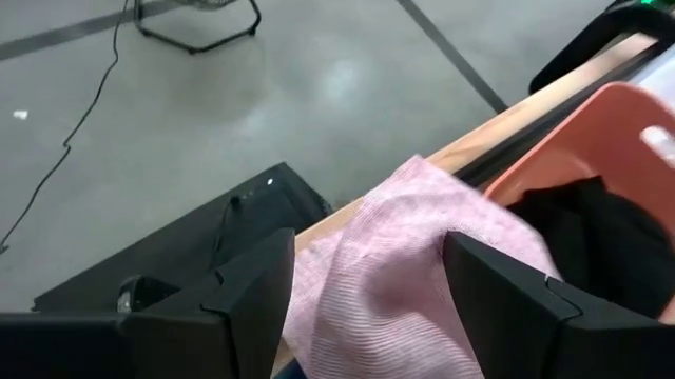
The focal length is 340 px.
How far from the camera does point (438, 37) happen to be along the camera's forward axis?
5.040 ft

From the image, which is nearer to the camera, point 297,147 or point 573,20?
point 297,147

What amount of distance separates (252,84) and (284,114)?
17.8 cm

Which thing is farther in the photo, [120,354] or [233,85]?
[233,85]

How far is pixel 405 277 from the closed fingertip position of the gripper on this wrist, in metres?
0.02

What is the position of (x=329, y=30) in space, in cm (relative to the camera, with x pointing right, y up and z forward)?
(-4.5, 70.0, 146.6)

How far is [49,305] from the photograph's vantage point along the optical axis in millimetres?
508

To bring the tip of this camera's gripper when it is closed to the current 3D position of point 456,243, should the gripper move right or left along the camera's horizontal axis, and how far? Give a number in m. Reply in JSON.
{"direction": "right", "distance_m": 0.023}

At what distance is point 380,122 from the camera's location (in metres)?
1.31

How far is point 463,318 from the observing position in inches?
3.68

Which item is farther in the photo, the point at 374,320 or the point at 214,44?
the point at 214,44

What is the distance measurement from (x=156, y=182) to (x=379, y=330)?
3.792 ft

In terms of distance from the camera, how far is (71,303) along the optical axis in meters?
0.50

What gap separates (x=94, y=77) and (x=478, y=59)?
154.5cm

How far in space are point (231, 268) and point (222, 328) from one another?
0.88 inches

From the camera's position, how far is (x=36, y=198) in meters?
1.02

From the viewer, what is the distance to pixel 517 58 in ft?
5.16

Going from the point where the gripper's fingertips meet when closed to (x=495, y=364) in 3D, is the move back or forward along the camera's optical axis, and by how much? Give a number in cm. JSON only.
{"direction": "back", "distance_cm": 3.0}

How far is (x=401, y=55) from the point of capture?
1466 mm

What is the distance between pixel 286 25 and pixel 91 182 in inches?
37.43

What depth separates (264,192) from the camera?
0.54 meters

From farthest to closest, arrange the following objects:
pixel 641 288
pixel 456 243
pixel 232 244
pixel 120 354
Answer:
pixel 232 244 → pixel 641 288 → pixel 456 243 → pixel 120 354

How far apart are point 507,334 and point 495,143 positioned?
245 mm

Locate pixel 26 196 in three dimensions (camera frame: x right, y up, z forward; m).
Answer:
(-0.947, -0.013, 1.021)

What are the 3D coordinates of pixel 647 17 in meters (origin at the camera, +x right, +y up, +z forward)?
(0.333, 0.190, 0.368)

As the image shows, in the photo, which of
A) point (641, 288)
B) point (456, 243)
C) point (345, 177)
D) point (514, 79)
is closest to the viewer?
point (456, 243)

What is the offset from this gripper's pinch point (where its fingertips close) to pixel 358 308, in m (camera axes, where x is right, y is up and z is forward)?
(-0.004, -0.021, 0.008)
